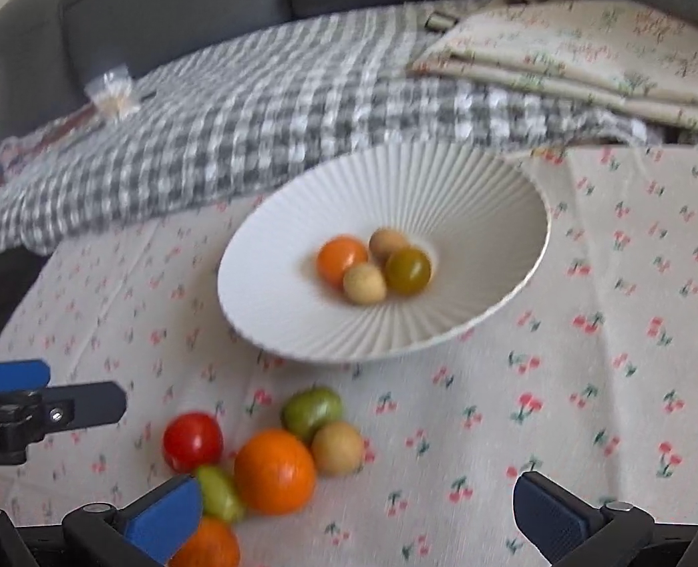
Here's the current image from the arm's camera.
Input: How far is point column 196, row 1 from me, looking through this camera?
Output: About 87.5 cm.
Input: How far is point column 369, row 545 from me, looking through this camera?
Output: About 20.6 cm.
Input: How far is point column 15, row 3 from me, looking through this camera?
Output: About 102.6 cm.
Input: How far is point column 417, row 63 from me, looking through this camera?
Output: About 44.2 cm.
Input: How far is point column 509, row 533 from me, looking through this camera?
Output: About 19.0 cm.
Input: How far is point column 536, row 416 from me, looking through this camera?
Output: About 23.1 cm.
